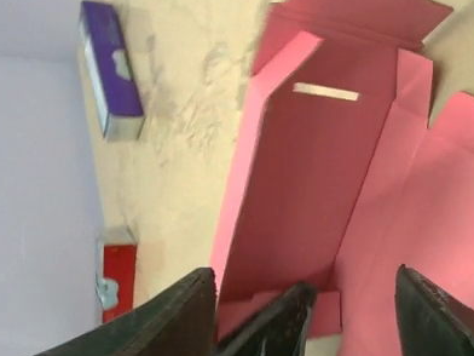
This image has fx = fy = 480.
1. With columns numbered from the right edge, is the column shift that would bring the purple carton seen at (116,93) to the centre positive or negative?
negative
2. For someone facing the lens head-on, which arm, left or right, would have to reach across their body to touch the purple carton seen at (116,93)?
left
